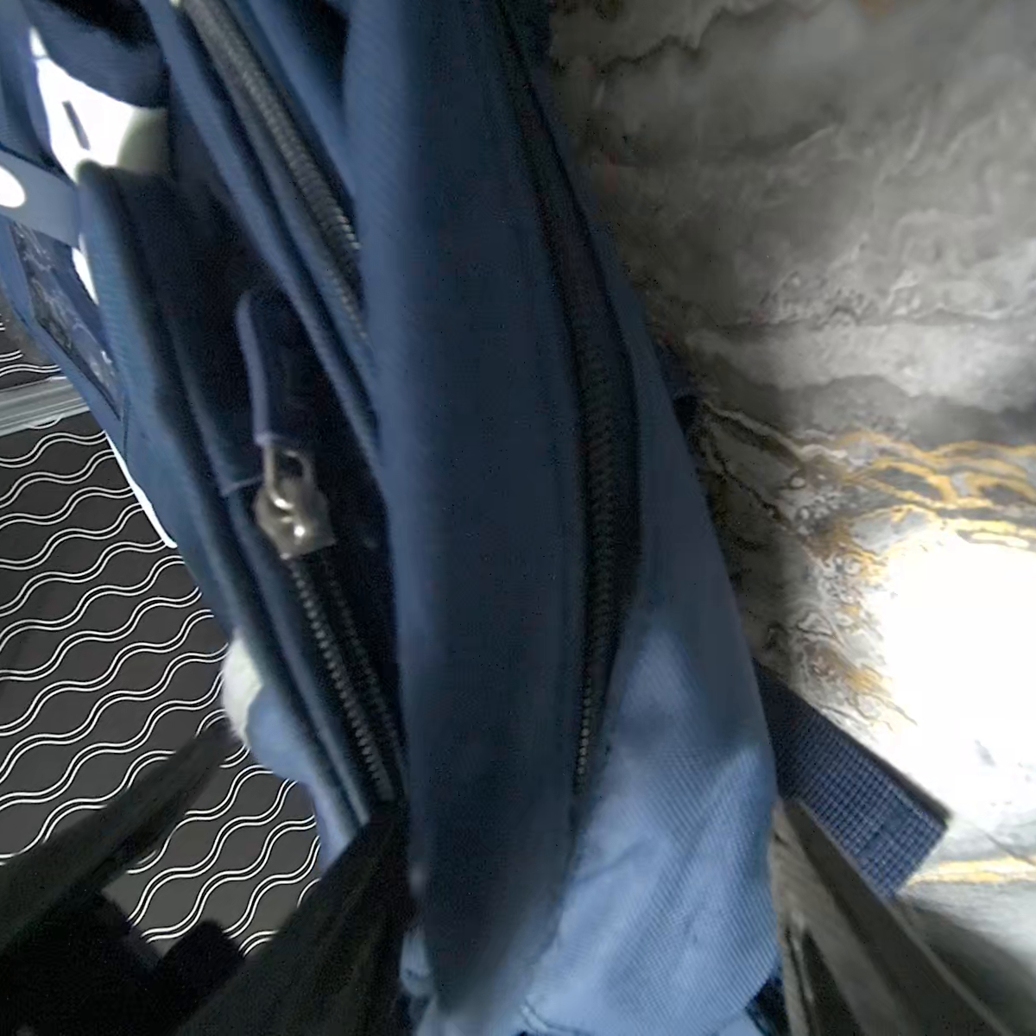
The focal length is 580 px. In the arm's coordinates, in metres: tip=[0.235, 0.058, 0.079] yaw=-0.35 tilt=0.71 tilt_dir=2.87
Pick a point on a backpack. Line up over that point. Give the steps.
Backpack: pixel (269, 206)
Going straight down, the gripper lands at: (694, 727)
Offset right in the picture ≈ -0.062 m
Offset up in the picture ≈ 0.085 m
Picture right, in the arm's axes = (cos(yaw), sin(yaw)) = (cos(-0.35), sin(-0.35)) = (0.939, -0.343)
Picture up, in the arm's axes = (-sin(yaw), cos(yaw)) = (0.343, 0.939)
Move = offset right · picture right + offset up · picture up = -0.062 · (0.939, -0.343) + 0.085 · (0.343, 0.939) = (-0.029, 0.101) m
New position = tip + move = (0.235, 0.058) + (-0.029, 0.101) = (0.206, 0.159) m
Distance to move = √((-0.029)² + 0.101²) = 0.105 m
Lined up already (within 0.02 m)? 0.105 ≥ 0.02, so no
